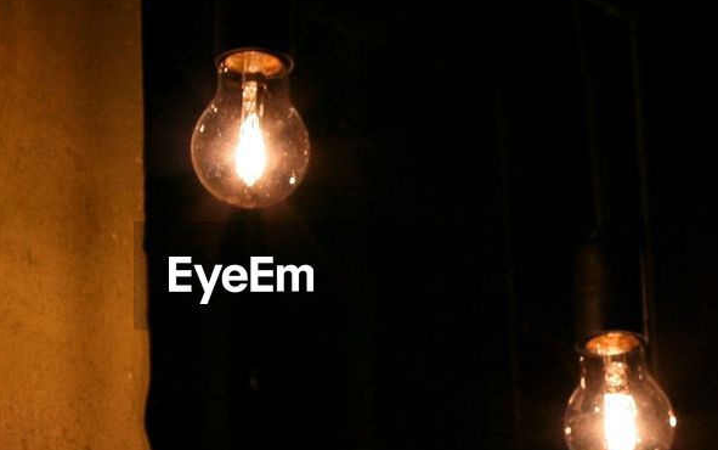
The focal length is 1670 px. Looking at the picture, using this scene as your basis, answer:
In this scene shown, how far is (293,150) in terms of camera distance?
8.20 ft

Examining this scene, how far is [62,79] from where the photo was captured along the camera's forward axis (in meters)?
2.37

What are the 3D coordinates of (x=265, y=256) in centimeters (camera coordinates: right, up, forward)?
(-22, -7, 399)

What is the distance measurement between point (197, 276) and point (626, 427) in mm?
1179

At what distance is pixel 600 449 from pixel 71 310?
1.09 m

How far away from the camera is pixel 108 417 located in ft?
7.44

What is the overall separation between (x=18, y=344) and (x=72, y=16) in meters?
0.51

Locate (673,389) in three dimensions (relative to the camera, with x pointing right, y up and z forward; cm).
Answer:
(87, -46, 461)

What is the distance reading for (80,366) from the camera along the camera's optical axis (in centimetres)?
225

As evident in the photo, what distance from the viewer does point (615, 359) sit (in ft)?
9.85

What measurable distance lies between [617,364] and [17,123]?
1.23 meters

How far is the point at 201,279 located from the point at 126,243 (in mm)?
1326

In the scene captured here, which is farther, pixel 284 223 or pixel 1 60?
pixel 284 223

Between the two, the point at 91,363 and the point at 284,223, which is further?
the point at 284,223

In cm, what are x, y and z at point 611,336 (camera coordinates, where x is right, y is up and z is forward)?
(44, -19, 292)

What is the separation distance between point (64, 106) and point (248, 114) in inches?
11.8

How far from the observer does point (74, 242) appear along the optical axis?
7.54 ft

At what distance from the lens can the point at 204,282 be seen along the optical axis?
367 centimetres

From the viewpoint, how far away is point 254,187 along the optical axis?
2.49m

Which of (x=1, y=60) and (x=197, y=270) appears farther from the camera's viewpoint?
(x=197, y=270)

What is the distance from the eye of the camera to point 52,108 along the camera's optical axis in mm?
2336
